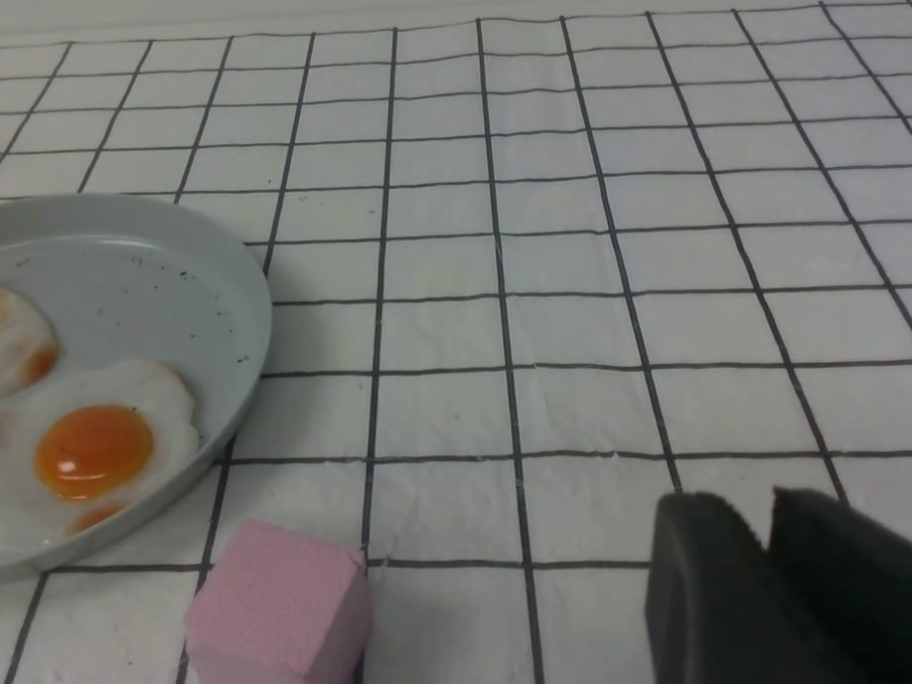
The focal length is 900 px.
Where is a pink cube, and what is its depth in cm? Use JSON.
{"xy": [276, 599], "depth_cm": 22.0}
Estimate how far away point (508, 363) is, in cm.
32.1
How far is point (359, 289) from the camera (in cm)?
35.5
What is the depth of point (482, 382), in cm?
31.4
